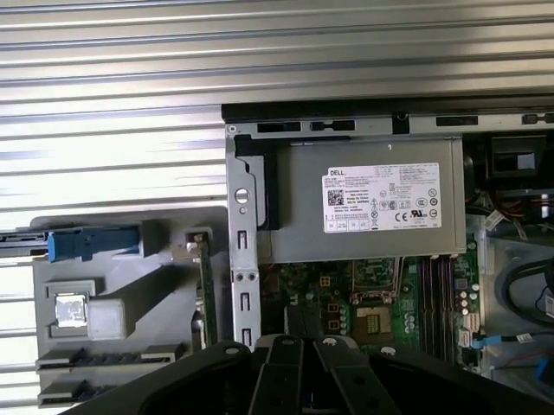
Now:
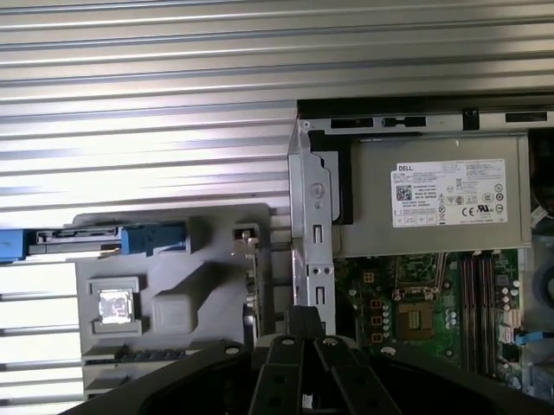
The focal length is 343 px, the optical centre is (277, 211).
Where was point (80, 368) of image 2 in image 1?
[33, 373]
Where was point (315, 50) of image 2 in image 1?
[274, 52]
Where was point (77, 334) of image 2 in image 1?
[34, 337]
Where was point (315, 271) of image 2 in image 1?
[240, 277]
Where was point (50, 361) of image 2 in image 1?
[7, 366]
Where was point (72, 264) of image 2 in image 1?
[29, 268]
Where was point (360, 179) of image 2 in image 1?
[290, 184]
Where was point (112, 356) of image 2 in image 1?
[67, 360]
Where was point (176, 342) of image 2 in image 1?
[133, 346]
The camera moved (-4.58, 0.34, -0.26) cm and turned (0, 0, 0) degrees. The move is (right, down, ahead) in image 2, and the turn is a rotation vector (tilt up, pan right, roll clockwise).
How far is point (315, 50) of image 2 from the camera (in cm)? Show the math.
Same point in image 1: (274, 52)
Lens distortion: small
With the camera's turn undone = (274, 52) rotated by (0, 0, 0) degrees = (274, 52)
Parallax in x = 274 − 315 = -41 px
Pixels from centre = 274 − 277 = -3 px
Depth = (focal length × move right − pixels from centre × move ahead) ÷ parallax = (343 × (-4.58) − (-3) × (-0.26)) ÷ (-41) = (-1570.94 − 0.78) ÷ (-41) = -1571.72 ÷ (-41) = 38.3 cm
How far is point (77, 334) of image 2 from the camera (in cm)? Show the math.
Same point in image 1: (34, 337)
Lens distortion: small
With the camera's turn undone = (34, 337) rotated by (0, 0, 0) degrees = (34, 337)
Parallax in x = 34 − 77 = -43 px
Pixels from centre = 34 − 277 = -243 px
Depth = (focal length × move right − pixels from centre × move ahead) ÷ parallax = (343 × (-4.58) − (-243) × (-0.26)) ÷ (-43) = (-1570.94 − 63.18) ÷ (-43) = -1634.12 ÷ (-43) = 38.0 cm
